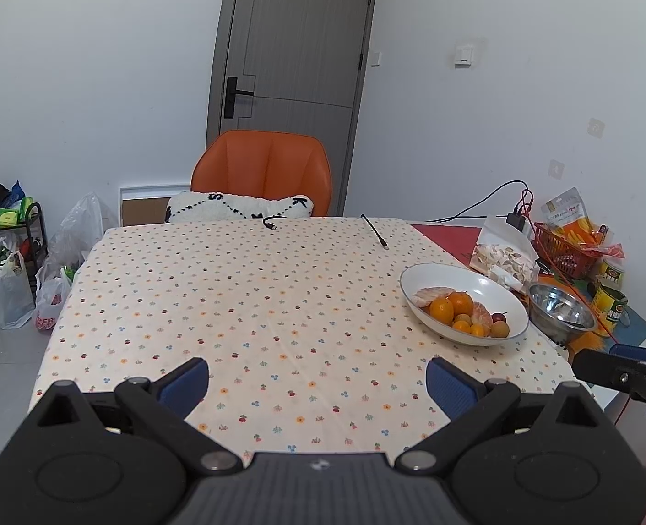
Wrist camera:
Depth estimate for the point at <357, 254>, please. 641 millimetres
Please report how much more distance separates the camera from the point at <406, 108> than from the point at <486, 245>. 889 millimetres
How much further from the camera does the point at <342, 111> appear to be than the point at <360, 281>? 1362 millimetres
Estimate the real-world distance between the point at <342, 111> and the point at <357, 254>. 1551 millimetres
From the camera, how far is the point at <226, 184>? 1116 millimetres
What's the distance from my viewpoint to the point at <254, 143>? 1123 millimetres
